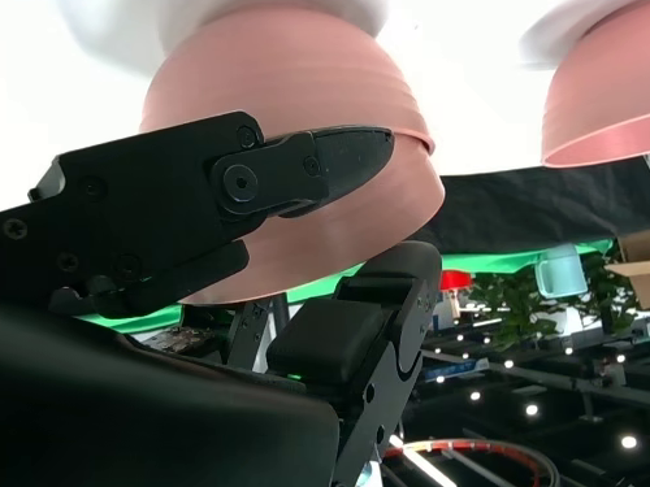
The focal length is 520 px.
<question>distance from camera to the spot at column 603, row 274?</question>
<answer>Roughly 332.1 cm.</answer>
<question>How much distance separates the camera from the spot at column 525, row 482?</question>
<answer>Roughly 450.6 cm.</answer>
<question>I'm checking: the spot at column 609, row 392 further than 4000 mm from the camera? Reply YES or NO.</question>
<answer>YES.</answer>
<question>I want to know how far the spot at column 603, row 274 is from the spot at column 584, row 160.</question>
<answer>Roughly 346.8 cm.</answer>
